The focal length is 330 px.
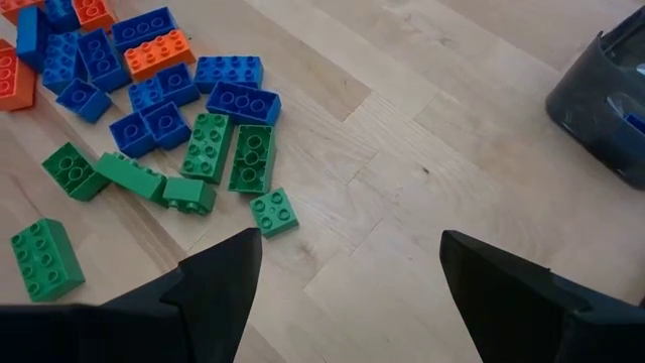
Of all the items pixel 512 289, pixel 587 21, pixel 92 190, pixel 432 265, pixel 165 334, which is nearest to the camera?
pixel 165 334

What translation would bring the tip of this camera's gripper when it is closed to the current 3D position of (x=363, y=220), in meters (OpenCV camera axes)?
(0.024, 0.014, 0.179)

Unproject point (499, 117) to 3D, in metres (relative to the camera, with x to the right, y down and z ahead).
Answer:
(0.171, -0.065, 0.315)

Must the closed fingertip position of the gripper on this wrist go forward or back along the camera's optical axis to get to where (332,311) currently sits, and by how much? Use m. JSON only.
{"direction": "forward", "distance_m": 0.154}

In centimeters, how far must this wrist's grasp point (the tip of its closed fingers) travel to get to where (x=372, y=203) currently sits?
18.6

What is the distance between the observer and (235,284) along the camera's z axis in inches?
3.17

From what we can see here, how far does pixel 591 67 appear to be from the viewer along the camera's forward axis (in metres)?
0.255

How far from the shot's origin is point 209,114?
12.23 inches

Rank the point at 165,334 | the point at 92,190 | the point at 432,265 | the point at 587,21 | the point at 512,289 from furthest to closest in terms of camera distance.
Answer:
the point at 587,21, the point at 92,190, the point at 432,265, the point at 512,289, the point at 165,334

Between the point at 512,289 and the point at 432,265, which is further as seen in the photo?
the point at 432,265

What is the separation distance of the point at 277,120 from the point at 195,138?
0.264ft

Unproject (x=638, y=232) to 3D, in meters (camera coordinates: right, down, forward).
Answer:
(0.266, 0.041, 0.273)

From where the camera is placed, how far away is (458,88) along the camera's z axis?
32.9 centimetres

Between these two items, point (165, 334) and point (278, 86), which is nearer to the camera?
point (165, 334)

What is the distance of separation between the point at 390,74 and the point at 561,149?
17.8 cm

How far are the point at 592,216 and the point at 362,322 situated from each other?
0.720 ft

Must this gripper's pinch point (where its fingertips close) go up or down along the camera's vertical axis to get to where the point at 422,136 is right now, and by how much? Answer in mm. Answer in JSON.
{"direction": "up", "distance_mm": 64}

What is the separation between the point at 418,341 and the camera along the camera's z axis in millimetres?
253

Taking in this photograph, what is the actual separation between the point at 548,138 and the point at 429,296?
19.0 cm

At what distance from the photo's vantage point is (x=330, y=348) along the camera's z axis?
0.254 m

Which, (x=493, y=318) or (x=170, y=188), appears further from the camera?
(x=170, y=188)

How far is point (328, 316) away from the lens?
0.861 ft

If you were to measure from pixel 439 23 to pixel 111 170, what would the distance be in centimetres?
36.4

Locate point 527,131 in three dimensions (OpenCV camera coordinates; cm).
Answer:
(19.5, -5.0, 30.9)

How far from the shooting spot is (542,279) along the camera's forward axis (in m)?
0.070

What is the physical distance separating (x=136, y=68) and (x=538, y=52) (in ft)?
1.373

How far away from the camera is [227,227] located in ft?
0.955
